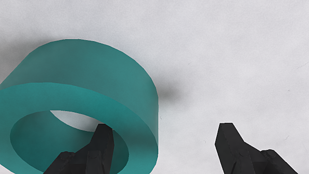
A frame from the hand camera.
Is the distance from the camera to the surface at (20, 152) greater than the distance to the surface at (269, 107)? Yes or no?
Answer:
no
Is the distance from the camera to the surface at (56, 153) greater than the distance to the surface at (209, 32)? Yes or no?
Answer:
yes
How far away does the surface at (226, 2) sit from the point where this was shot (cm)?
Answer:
12.9 cm
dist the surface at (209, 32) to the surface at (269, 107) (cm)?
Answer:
8.9 cm
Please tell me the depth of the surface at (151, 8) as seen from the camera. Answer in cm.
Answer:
13.2 cm
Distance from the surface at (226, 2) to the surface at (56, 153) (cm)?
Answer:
16.7 cm
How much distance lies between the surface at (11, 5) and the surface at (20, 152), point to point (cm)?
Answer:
9.6 cm
